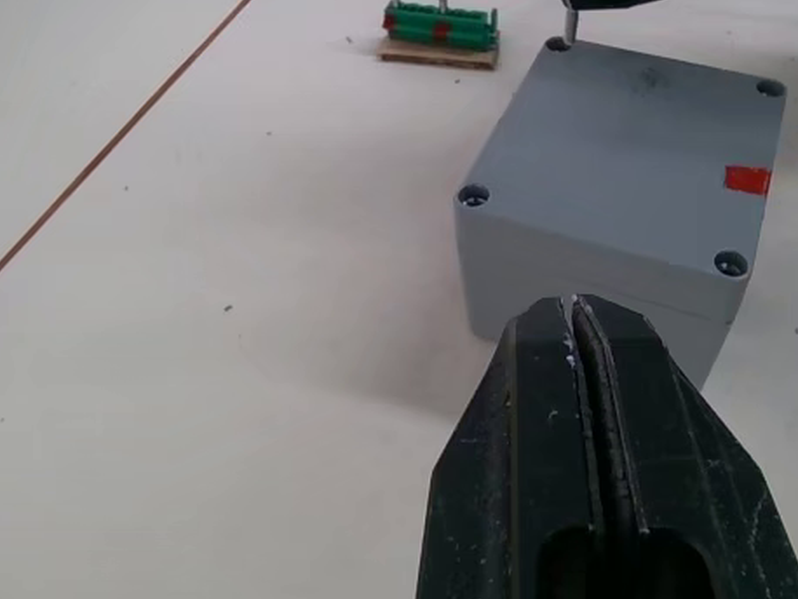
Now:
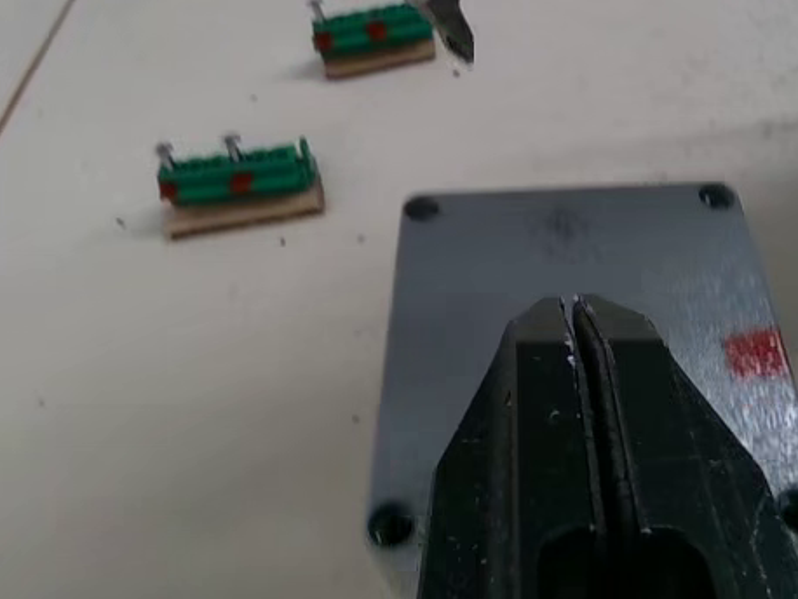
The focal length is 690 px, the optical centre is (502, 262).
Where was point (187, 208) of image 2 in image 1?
[398, 40]
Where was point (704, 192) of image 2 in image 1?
[761, 85]
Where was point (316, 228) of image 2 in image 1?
[484, 79]
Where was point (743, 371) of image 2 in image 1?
[737, 188]
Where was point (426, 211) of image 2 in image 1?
[560, 47]
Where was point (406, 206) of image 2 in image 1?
[547, 43]
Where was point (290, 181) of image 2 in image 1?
[476, 38]
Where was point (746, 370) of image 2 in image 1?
[741, 187]
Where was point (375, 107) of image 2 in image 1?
[557, 8]
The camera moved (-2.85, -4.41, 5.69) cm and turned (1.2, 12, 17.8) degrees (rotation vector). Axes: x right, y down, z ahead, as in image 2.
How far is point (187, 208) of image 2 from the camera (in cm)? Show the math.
In image 1: (398, 40)
Lens distortion: small
With the camera's turn undone = (398, 40) rotated by (-1.2, -12, -17.8) degrees = (180, 110)
Parallax in y = 110 - 208 = -98 px
Pixels from centre = 110 - 262 = -152 px
Depth = (focal length * move down - pixels from centre * move ahead) / parallax = (690 * (-4.41) - (-152) * 5.69) / (-98) = (-3042.9 - (-864.88)) / (-98) = -2178.02 / (-98) = 22.2 cm
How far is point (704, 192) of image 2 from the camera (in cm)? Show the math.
In image 1: (761, 85)
Lens distortion: small
With the camera's turn undone = (761, 85) rotated by (-1.2, -12, -17.8) degrees = (548, 62)
Parallax in x = 548 - 704 = -156 px
Pixels from centre = 548 - 502 = 46 px
Depth = (focal length * move right - pixels from centre * move ahead) / parallax = (690 * (-2.85) - 46 * 5.69) / (-156) = (-1966.5 - 261.74) / (-156) = -2228.24 / (-156) = 14.3 cm
